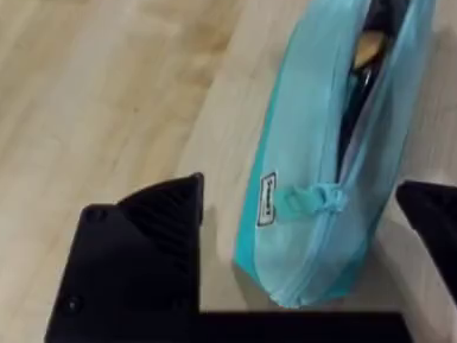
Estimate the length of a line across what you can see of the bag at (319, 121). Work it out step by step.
Actual size ≈ 9.0 cm
Edges: (268, 107), (404, 144)
Size in the image = sqrt((404 - 268)^2 + (144 - 107)^2) = 141 px
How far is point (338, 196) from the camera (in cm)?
20.3
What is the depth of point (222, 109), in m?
0.336
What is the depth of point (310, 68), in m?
0.271
